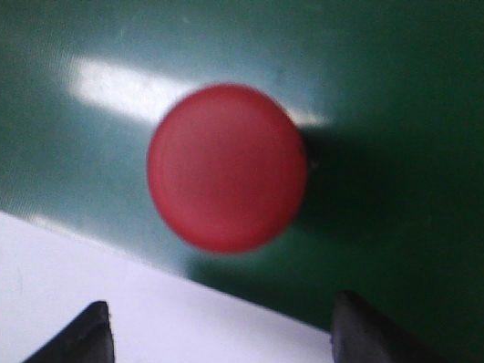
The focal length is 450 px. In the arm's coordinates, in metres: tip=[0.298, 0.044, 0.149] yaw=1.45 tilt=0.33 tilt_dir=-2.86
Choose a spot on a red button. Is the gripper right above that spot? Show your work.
Red button: pixel (227, 161)
Where the gripper would land: (249, 277)
Gap right in the image ≈ 0.001 m
Gap up in the image ≈ 0.043 m
Image right, in the arm's axes = (cos(yaw), sin(yaw)) = (cos(1.45), sin(1.45)) = (0.121, 0.993)
Image up, in the arm's axes = (-sin(yaw), cos(yaw)) = (-0.993, 0.121)
Move = gap right · image right + gap up · image up = 0.001 · (0.121, 0.993) + 0.043 · (-0.993, 0.121) = (-0.043, 0.006) m
New position = tip + move = (0.298, 0.044) + (-0.043, 0.006) = (0.255, 0.050) m
Length of the move = √((-0.043)² + 0.006²) = 0.043 m
Lined up (within 0.02 m)? 0.043 ≥ 0.02, so no
